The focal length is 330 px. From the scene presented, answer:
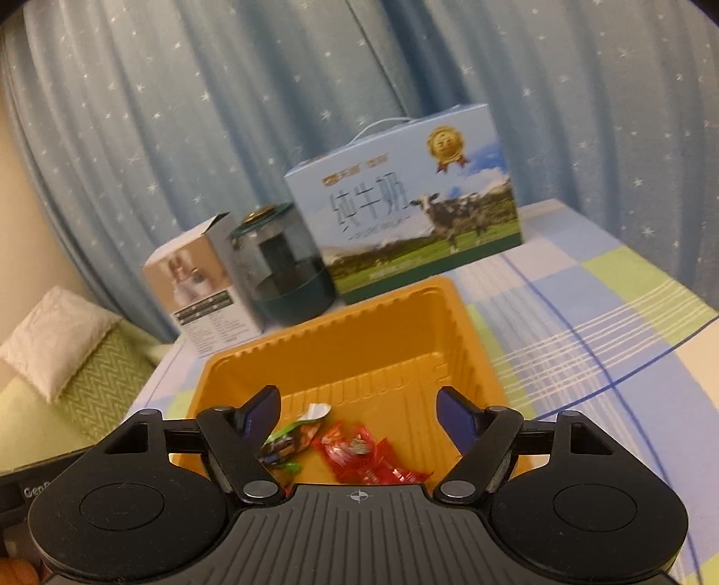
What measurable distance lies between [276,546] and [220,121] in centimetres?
81.6

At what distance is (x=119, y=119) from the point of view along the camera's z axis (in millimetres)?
677

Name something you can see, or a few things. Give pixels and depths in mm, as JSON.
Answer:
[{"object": "green packet", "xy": [292, 438], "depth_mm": 276}]

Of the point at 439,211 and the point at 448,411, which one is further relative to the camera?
the point at 439,211

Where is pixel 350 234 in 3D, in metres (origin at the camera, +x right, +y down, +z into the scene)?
(-0.010, -0.099, 0.430)

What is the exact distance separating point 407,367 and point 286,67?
26.16 inches

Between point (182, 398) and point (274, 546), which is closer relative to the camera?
point (274, 546)

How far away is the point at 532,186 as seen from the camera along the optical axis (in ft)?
1.806

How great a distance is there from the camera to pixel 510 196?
399 millimetres

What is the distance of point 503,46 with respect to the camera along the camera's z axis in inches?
16.23

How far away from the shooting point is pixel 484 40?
16.13 inches

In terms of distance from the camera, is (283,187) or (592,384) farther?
(283,187)

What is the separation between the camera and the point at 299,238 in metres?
0.449

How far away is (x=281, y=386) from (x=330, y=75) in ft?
1.628

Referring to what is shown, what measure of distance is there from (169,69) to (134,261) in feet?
2.331

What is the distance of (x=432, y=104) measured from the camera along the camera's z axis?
0.547 meters

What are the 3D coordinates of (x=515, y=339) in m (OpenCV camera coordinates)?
(0.153, 0.028, 0.304)

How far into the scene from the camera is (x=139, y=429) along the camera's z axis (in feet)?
0.241
